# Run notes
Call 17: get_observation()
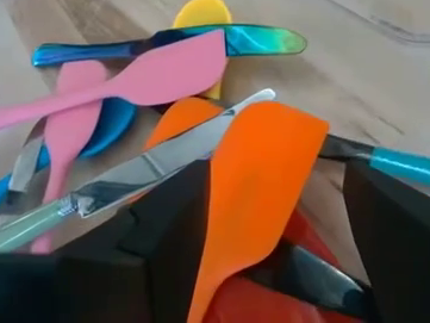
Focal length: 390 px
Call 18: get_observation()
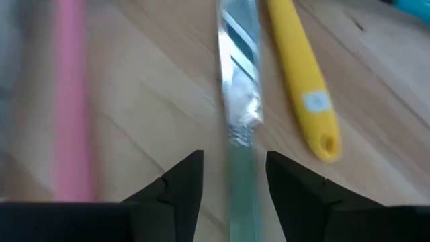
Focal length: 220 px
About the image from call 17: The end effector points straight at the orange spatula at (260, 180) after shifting 0 cm to the left and 2 cm down.
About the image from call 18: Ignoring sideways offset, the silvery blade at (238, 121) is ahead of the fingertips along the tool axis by 1 cm.
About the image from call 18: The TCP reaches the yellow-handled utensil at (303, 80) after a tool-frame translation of 4 cm to the right, 4 cm up and 2 cm forward.
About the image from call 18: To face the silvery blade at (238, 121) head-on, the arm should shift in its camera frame up.
